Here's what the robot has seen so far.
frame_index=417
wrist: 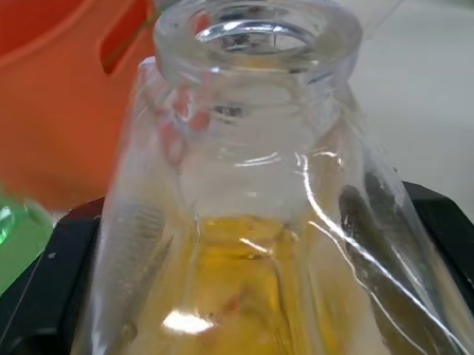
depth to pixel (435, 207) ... 74mm
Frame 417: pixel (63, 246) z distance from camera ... 66mm
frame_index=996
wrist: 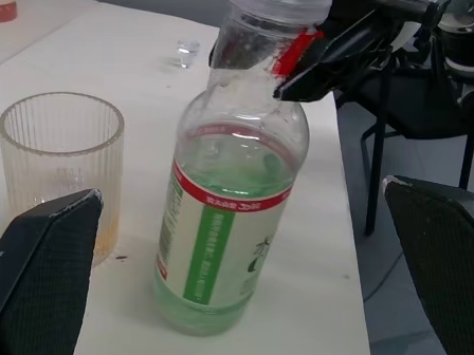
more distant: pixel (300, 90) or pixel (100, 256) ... pixel (100, 256)
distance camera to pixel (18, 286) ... 59mm
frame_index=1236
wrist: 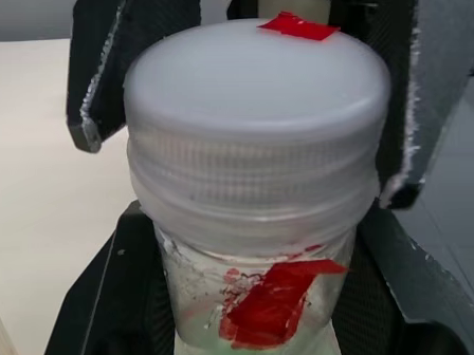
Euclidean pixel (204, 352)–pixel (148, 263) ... 21mm
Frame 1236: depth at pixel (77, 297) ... 60mm
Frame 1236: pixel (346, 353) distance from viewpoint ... 74mm
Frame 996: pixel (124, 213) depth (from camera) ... 311mm
